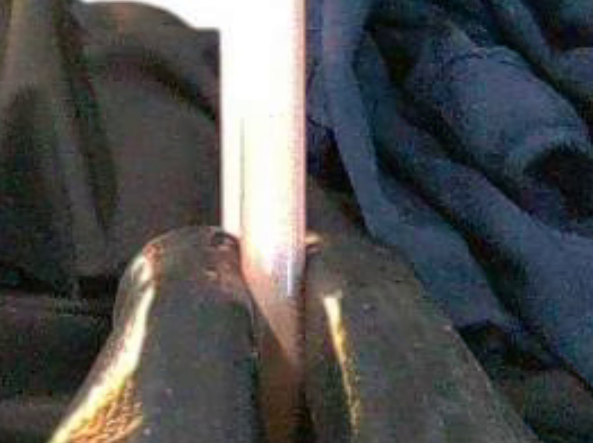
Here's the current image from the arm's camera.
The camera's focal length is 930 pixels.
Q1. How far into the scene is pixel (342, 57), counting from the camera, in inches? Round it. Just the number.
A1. 10

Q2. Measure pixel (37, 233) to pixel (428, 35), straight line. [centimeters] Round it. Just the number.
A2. 13

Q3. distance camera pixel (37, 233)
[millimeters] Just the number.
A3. 222

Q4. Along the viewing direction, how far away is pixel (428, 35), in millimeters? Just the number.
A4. 271

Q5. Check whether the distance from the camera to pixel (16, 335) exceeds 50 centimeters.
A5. no

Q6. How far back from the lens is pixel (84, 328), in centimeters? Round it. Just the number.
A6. 21

